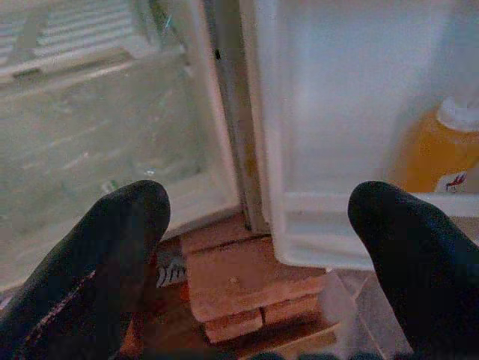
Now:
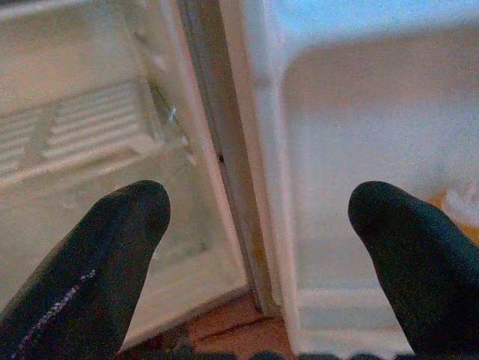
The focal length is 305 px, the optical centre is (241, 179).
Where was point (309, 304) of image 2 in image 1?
[295, 205]
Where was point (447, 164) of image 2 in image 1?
[448, 68]
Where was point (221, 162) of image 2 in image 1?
[218, 62]
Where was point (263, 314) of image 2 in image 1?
[252, 232]
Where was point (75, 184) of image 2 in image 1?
[69, 88]
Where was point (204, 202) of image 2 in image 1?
[200, 122]
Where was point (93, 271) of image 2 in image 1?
on the gripper
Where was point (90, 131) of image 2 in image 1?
[82, 31]
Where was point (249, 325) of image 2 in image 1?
[239, 242]
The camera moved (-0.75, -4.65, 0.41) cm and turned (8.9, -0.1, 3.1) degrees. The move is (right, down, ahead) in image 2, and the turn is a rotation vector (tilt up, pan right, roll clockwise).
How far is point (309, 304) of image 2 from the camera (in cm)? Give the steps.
Same point in image 1: (295, 205)
Lens distortion: small
Without the rotation = (295, 205) rotated by (-8.9, 0.1, -3.1) degrees = (300, 251)
Shift in y = 251 - 304 = -53 px
Pixels from centre = 251 - 179 = 72 px
Depth = (focal length * move down - pixels from centre * move ahead) / shift = (305 * (-4.65) - 72 * 0.41) / (-53) = (-1418.25 - 29.52) / (-53) = -1447.77 / (-53) = 27.3 cm
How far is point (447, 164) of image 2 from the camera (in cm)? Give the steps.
Same point in image 1: (448, 68)
Lens distortion: small
Without the rotation = (448, 68) rotated by (-8.9, 0.1, -3.1) degrees = (435, 109)
Shift in y = 109 - 164 = -55 px
Pixels from centre = 109 - 179 = -70 px
Depth = (focal length * move down - pixels from centre * move ahead) / shift = (305 * (-4.65) - (-70) * 0.41) / (-55) = (-1418.25 - (-28.7)) / (-55) = -1389.55 / (-55) = 25.3 cm
